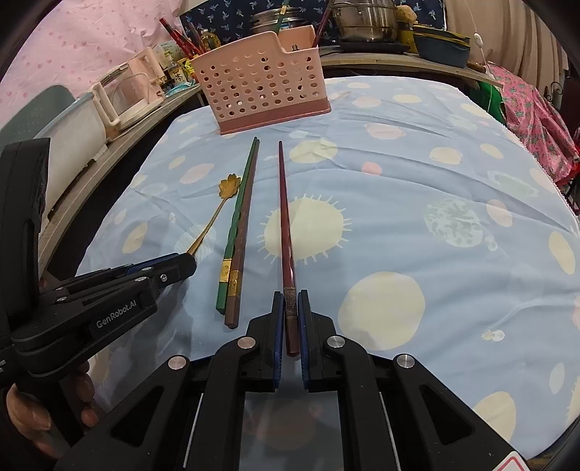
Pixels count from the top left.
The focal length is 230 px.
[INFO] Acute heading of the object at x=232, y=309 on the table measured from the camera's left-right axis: 86 deg
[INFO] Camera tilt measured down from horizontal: 49 deg
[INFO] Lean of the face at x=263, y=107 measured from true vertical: 2 deg
